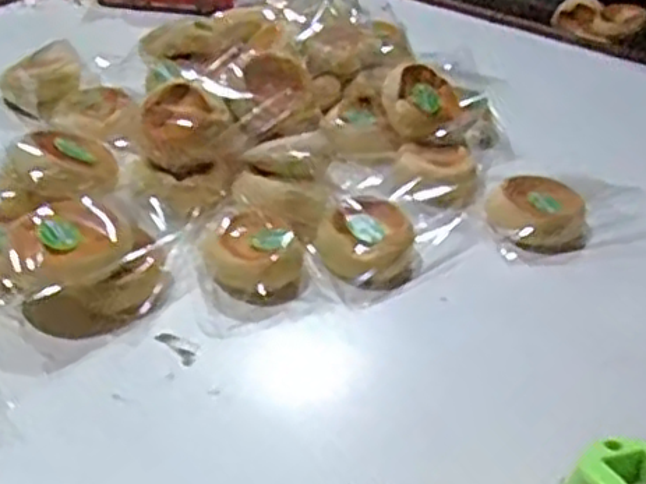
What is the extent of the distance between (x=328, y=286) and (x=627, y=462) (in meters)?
0.320

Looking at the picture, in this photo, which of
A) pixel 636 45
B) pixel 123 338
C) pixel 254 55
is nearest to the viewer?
pixel 123 338

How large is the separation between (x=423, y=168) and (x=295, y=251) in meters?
0.220

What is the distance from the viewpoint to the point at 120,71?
988 mm

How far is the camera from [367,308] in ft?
2.509

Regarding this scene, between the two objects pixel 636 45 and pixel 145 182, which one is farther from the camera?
pixel 636 45

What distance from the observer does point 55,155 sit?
0.767 meters

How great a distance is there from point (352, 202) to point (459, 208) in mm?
138

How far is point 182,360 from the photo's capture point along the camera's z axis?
2.213ft

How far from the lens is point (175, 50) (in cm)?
100.3

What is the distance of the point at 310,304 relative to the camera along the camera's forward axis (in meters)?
0.747

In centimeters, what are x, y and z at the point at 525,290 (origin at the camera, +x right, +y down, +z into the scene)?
(19.4, 4.7, 81.3)

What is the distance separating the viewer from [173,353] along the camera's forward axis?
679mm

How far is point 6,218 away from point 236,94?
10.76 inches

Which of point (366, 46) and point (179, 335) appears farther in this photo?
point (366, 46)

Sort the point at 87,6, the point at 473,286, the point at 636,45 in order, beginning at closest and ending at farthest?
1. the point at 473,286
2. the point at 87,6
3. the point at 636,45

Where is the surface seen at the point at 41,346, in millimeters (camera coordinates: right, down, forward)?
(-223, 83, 663)

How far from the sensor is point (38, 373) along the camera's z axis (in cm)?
64.1

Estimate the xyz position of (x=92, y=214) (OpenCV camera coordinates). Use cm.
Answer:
(-20.3, -2.5, 73.7)

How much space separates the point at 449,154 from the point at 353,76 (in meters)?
0.165

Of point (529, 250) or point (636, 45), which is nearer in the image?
point (529, 250)

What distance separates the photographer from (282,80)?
919mm

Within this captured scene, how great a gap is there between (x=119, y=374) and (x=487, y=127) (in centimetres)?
55.5
